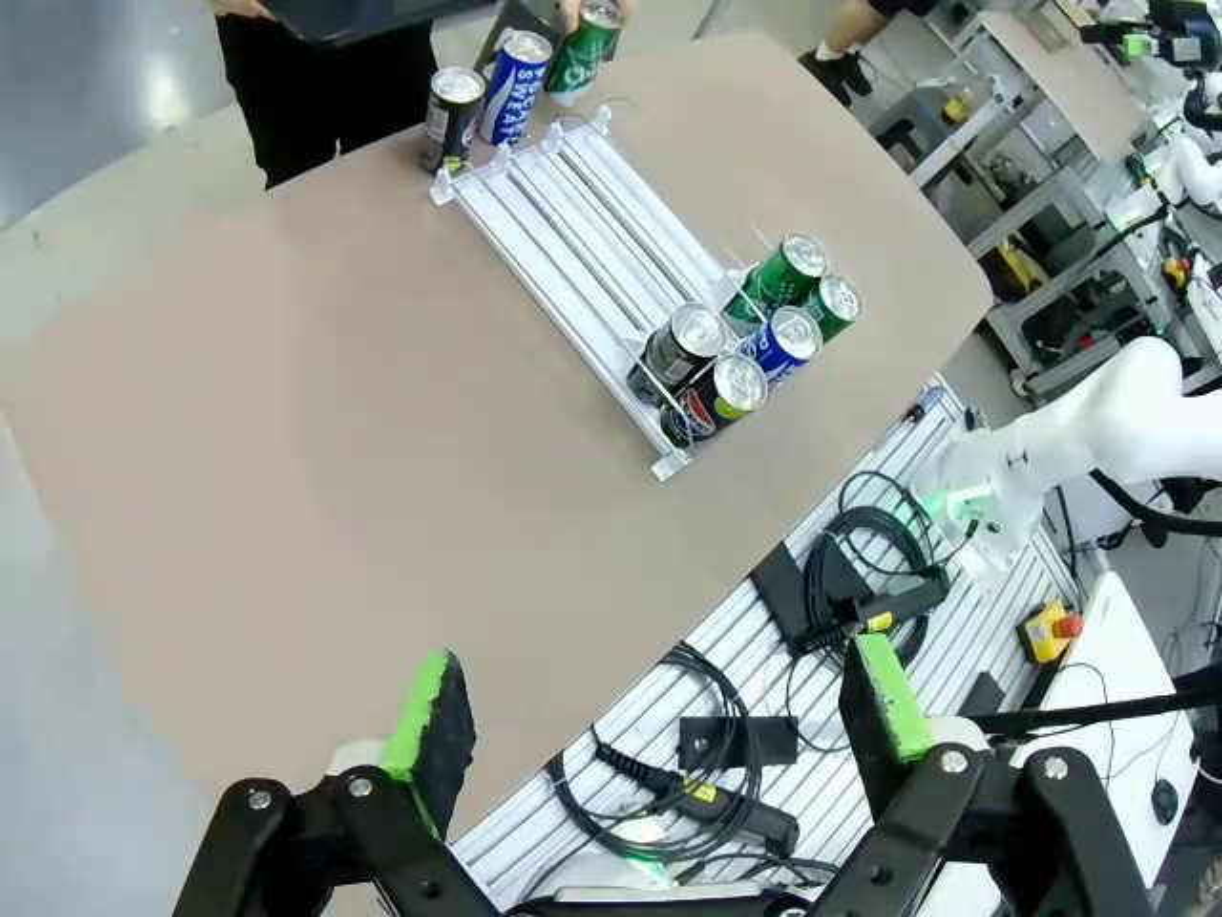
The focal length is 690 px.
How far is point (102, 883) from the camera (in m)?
0.952
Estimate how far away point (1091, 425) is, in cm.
71.4
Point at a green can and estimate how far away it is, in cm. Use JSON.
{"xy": [583, 52], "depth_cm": 65.6}
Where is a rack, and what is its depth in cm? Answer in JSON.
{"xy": [604, 256], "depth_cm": 70.5}
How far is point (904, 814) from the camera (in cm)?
8.0
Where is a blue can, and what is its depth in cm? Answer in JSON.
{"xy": [787, 342], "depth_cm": 57.6}
